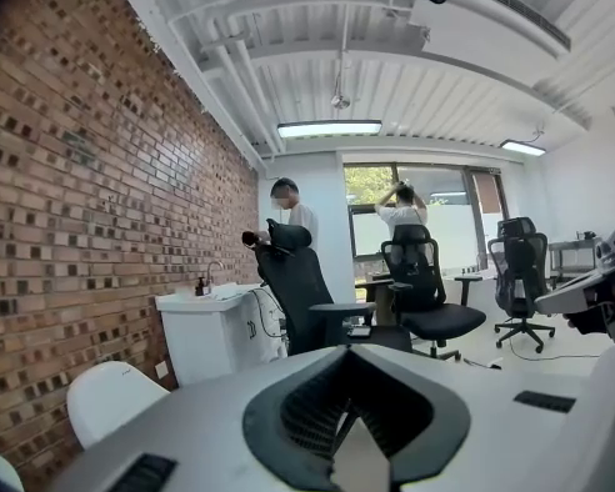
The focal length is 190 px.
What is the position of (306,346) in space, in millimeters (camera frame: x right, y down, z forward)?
(-15, 476, 841)

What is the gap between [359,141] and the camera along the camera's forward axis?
2770 mm

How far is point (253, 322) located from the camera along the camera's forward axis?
1.375 m

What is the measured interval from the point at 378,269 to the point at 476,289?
1525 millimetres

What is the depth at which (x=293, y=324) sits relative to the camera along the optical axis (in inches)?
32.70

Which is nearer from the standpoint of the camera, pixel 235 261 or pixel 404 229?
pixel 404 229

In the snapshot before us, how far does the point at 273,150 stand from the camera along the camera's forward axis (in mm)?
2714

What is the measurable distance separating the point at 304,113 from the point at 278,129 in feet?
1.975

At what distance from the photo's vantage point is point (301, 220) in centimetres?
134.1

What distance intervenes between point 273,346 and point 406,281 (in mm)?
1339

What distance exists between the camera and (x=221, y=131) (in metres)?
1.907

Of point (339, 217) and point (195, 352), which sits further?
point (339, 217)

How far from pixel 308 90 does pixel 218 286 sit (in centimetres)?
236.5

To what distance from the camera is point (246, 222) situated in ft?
8.521

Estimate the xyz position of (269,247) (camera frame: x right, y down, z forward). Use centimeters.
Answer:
(-19.7, 0.9, 98.4)

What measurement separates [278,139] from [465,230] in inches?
142.33

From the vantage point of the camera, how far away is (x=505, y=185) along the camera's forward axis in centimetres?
251.4

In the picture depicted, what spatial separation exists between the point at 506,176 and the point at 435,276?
3.721m

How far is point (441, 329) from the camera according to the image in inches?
32.94

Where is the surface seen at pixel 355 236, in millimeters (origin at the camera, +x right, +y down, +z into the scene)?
(791, -158, 3047)

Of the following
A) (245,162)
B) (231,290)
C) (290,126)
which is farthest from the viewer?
(245,162)

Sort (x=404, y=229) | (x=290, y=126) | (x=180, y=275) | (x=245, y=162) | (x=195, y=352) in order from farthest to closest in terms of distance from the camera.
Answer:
(x=245, y=162)
(x=290, y=126)
(x=404, y=229)
(x=180, y=275)
(x=195, y=352)

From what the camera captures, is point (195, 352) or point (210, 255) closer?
point (195, 352)
